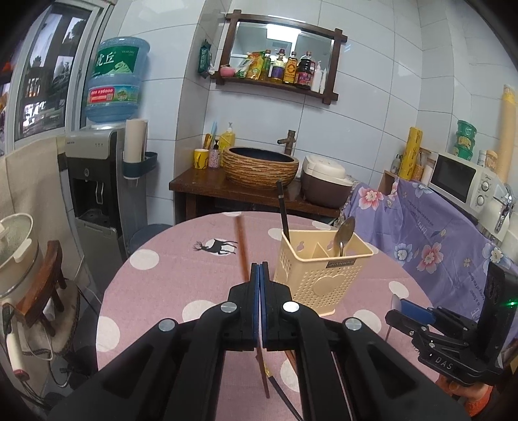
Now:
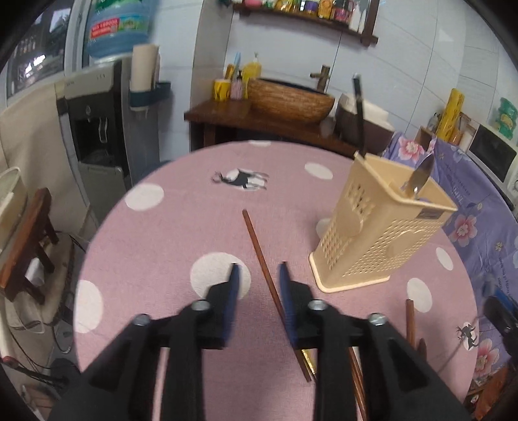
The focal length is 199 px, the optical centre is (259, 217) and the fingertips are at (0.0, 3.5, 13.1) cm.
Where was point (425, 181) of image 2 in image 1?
[351, 237]
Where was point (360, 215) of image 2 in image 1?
[286, 271]
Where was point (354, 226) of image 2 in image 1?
[284, 277]
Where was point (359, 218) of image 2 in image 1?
[286, 272]
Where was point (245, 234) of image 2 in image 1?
[220, 287]
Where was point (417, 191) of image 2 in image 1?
[343, 245]
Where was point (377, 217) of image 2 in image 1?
[294, 271]
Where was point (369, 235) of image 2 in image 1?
[291, 282]
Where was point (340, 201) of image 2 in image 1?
[278, 262]
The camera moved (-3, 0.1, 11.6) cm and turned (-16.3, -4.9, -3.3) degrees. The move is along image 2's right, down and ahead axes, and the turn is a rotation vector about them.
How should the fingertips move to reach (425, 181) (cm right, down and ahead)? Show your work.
Same point in image 1: (351, 237)
Lens distortion: too large to triangulate
Depth by eye ≈ 18.2 cm
Right of the camera ≈ 20.9 cm
Down from the camera ≈ -4.5 cm
Offset = (right, down, depth) - fingertips = (20.9, -4.5, 18.2) - (0.0, 3.5, 13.1) = (20.9, -8.0, 5.1) cm
Is that point where the fingertips would close? no
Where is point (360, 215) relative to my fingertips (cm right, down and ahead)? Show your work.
Same point in image 1: (286, 271)
Lens distortion: too large to triangulate
Depth by eye ≈ 15.9 cm
Right of the camera ≈ 8.8 cm
Down from the camera ≈ -0.2 cm
Offset = (right, down, depth) - fingertips = (8.8, -0.2, 15.9) - (0.0, 3.5, 13.1) = (8.8, -3.7, 2.8) cm
Is that point where the fingertips would close? no
